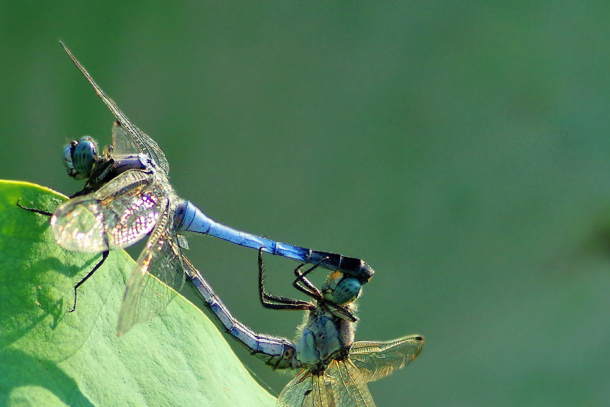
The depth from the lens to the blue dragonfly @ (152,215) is 13.1 cm.
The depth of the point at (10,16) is 19.4 cm.
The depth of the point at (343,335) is 14.9 cm.
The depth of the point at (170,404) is 11.3 cm.
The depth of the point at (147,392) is 11.3 cm.
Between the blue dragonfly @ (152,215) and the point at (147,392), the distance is 3.0 cm.
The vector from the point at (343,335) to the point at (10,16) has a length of 10.4 cm.
